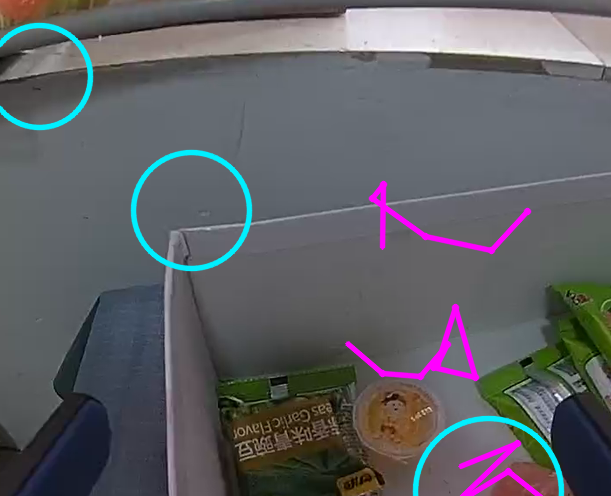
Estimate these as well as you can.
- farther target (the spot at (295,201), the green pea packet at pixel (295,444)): the spot at (295,201)
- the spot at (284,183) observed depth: 42.4 centimeters
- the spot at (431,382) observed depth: 29.8 centimeters
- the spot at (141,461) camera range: 27.6 centimeters
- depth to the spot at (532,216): 26.2 centimeters
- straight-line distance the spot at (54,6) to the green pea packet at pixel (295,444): 29.6 centimeters
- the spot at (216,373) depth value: 29.6 centimeters
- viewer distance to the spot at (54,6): 29.3 centimeters
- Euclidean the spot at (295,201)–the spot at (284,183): 1.9 centimeters
